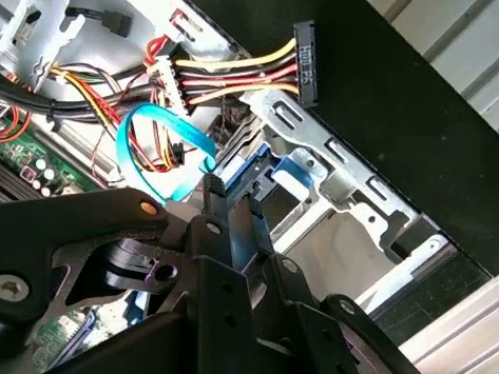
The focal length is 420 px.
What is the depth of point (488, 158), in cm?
14.5
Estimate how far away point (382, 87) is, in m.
0.14
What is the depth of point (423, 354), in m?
0.39
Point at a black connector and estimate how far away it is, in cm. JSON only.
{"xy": [305, 50], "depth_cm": 12.4}
